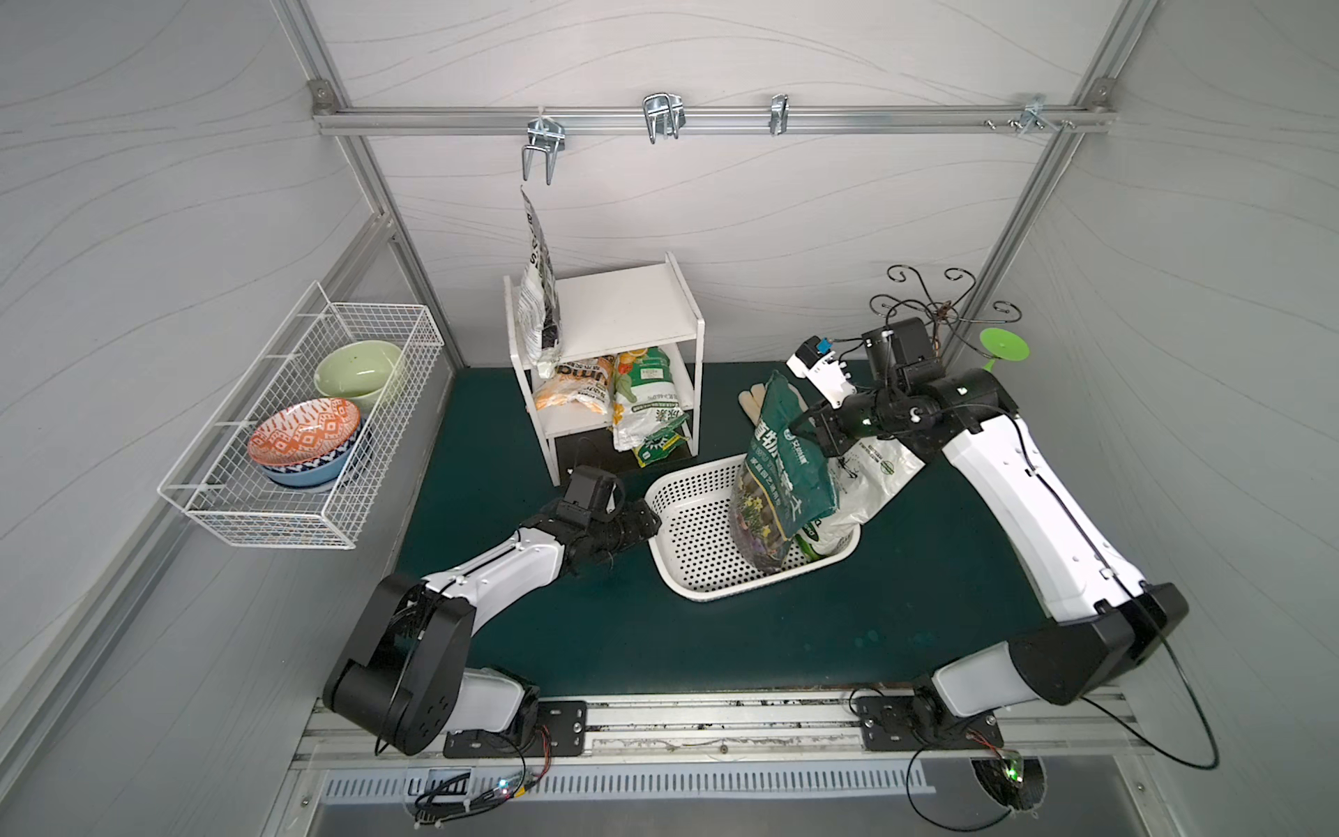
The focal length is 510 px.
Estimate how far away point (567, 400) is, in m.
0.832
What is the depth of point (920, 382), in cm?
55.4
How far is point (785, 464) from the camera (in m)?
0.738
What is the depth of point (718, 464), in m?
0.952
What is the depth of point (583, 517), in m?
0.709
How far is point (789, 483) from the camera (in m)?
0.725
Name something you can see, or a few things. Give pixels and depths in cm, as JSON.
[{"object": "white green lower shelf bag", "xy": [646, 401], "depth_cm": 89.3}, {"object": "dark green soil bag", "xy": [785, 483], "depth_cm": 72.8}, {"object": "white green fertilizer bag", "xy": [864, 476], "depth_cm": 82.2}, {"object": "white perforated plastic basket", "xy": [687, 517], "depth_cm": 97.3}, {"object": "black white fertilizer bag", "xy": [540, 329], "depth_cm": 68.9}, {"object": "orange snack bag", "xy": [590, 383], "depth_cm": 86.1}]
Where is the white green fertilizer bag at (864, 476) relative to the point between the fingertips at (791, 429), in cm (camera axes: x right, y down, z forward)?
13.4, 7.8, 8.2
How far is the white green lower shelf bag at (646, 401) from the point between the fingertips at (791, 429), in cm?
27.2
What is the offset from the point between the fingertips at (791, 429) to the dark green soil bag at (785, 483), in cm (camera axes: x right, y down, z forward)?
-1.2, 7.7, -1.3
